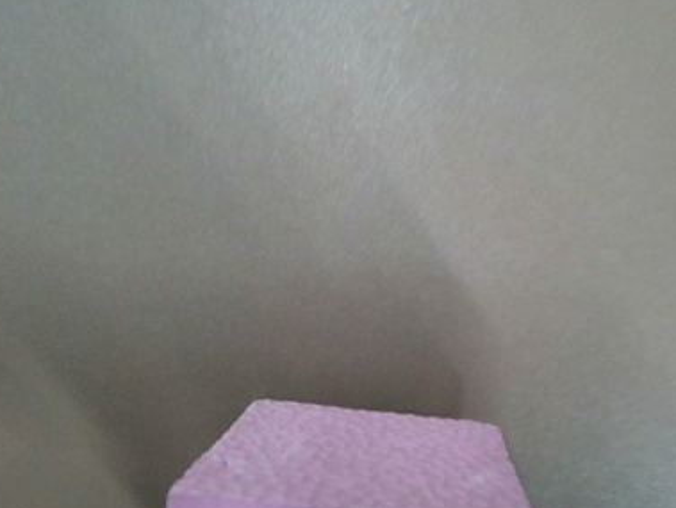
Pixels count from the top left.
Relative to the camera, the point at x=523, y=241 is deeper than the point at x=411, y=507 by 0.065 m.
Ranking the point at x=375, y=378 and the point at x=462, y=480 by depth, the farther comes out as the point at x=375, y=378.
Along the camera's viewing axis, the point at x=589, y=223 is 0.171 m out.
The estimated depth of the point at x=582, y=385 from the camera is 0.172 m.
